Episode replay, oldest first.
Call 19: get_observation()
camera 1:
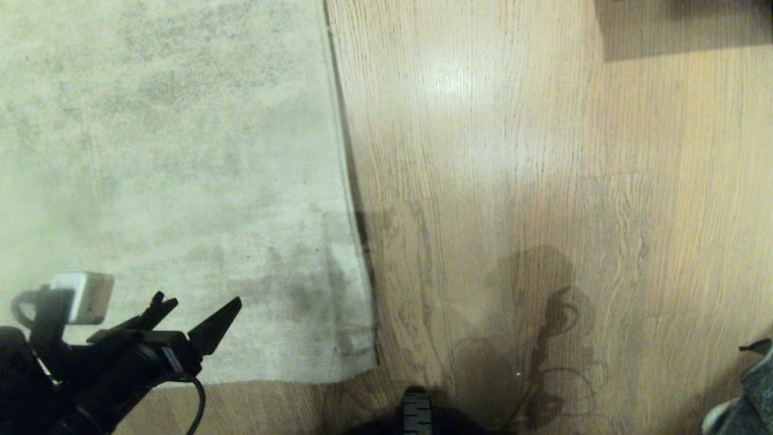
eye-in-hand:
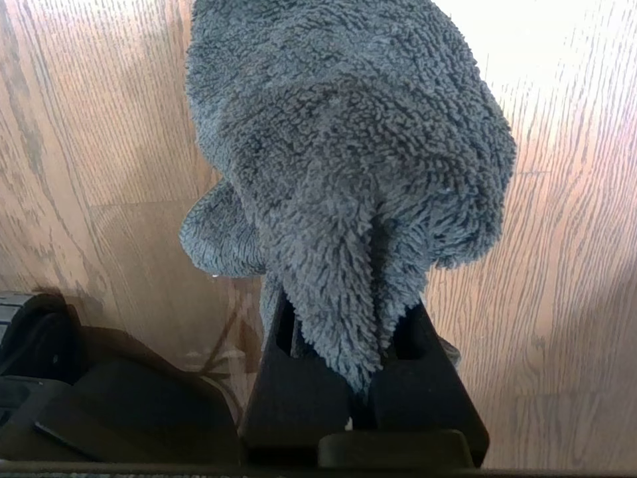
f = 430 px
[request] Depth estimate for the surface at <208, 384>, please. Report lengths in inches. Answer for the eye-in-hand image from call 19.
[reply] 22
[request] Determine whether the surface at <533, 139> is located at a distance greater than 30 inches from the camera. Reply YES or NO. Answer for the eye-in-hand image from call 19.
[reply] NO
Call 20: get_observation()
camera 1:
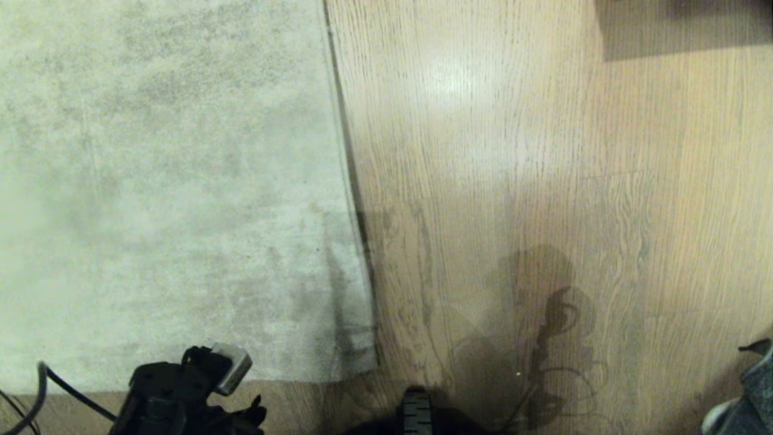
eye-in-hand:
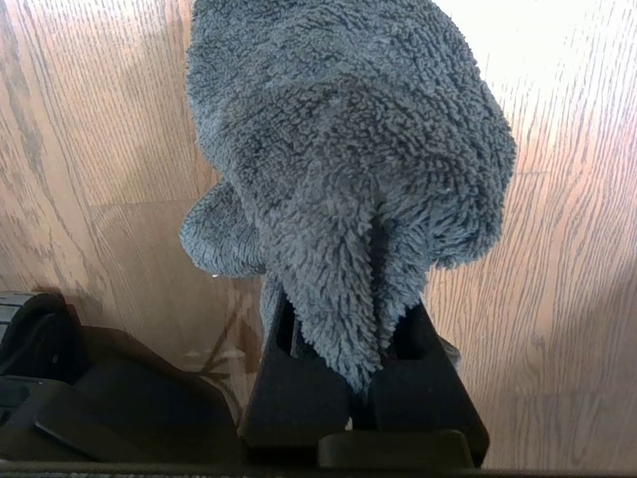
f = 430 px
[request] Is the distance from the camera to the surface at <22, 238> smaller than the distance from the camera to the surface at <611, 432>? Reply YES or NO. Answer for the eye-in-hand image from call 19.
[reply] YES
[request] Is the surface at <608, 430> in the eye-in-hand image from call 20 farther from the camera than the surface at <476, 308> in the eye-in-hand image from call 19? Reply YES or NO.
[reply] YES
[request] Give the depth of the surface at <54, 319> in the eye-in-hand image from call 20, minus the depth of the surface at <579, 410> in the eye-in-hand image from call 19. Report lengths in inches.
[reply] -6
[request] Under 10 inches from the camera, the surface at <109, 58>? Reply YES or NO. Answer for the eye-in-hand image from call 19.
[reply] NO
